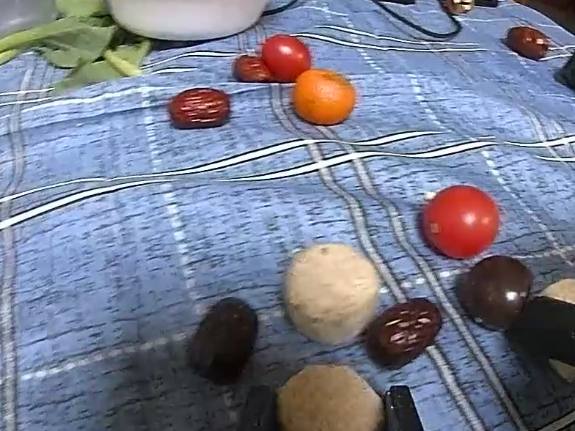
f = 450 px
So how long's the matte dark fruit?

2.6 centimetres

What's the real length of the wrinkled red jujube, longest dimension?

2.7 centimetres

Tell me the width of the wrinkled red jujube in the real world.

1.8 centimetres

how far apart the smooth red tomato at pixel column 461, row 221 and the wrinkled red jujube at pixel column 404, row 331

5.4 centimetres

What's the camera depth reading for the orange mandarin?

21.2 centimetres

How wide does the hand have to open to take the matte dark fruit?

1.8 centimetres

How far is the matte dark fruit from where the picture was taken?

12.6 centimetres

